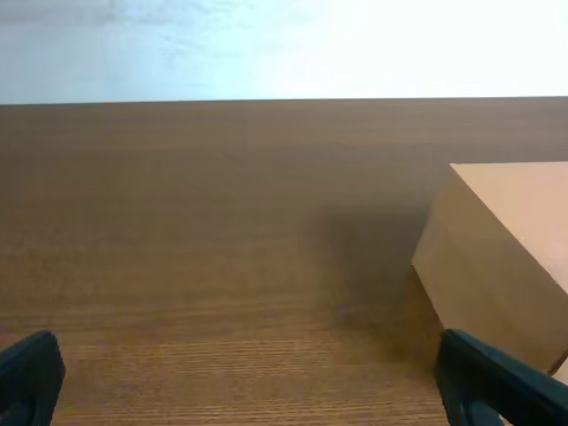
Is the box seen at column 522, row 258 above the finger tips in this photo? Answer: Yes.
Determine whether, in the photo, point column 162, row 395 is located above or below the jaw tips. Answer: Point column 162, row 395 appears below the jaw tips in the photo.
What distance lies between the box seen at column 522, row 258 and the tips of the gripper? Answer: I'd put it at 7.0 inches.
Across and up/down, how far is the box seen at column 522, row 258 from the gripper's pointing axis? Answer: You'd move 5.6 inches right and 1.5 inches down.
